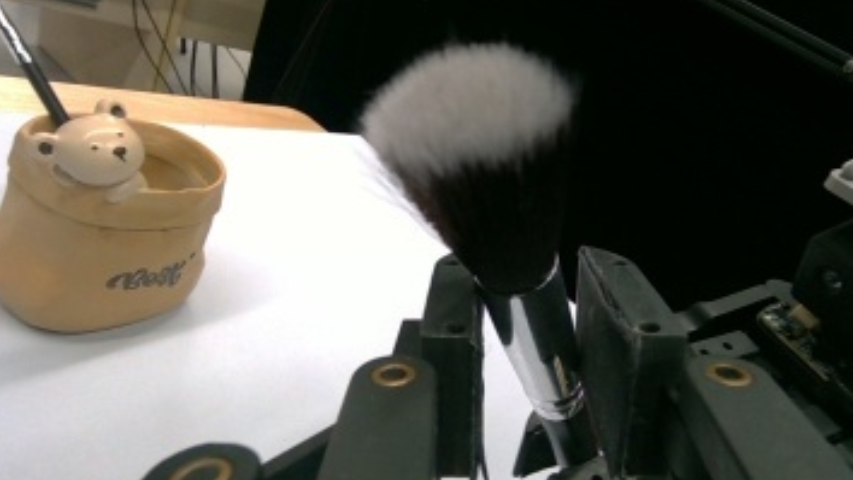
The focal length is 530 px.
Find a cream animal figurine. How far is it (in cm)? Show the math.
Position in the image: (92, 153)
Opposite edges: (56, 178), (137, 137)
Size in the image = sqrt((137 - 56)^2 + (178 - 137)^2) = 91 px
Actual size ≈ 3.3 cm
Distance from the camera = focal length * actual size / size in the image = 530 * 3.3 / 91 = 19.2 cm
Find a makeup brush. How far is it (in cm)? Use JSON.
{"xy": [468, 119], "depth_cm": 7.3}
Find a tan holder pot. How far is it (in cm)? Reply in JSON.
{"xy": [92, 259], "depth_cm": 21.4}
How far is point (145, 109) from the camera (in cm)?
46.6
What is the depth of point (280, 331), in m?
0.30
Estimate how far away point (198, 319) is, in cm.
27.4
